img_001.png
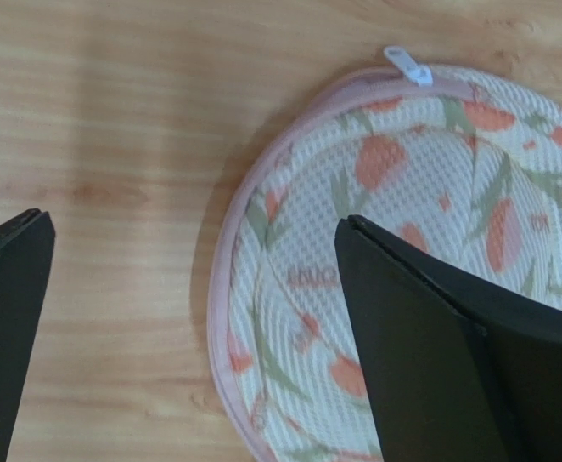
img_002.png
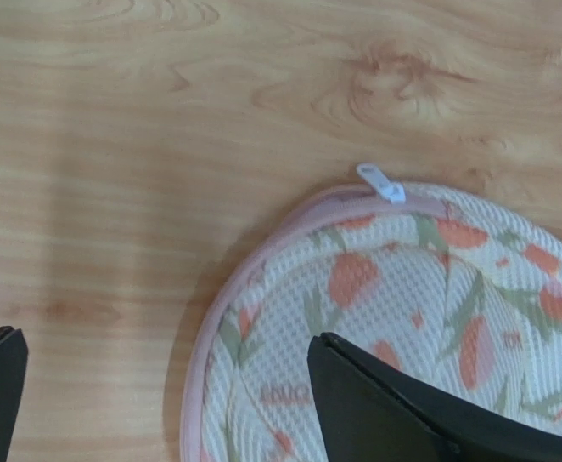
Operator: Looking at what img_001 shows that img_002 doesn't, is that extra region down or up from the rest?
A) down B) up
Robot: A) down
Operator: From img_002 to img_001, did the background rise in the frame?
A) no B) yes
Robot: B) yes
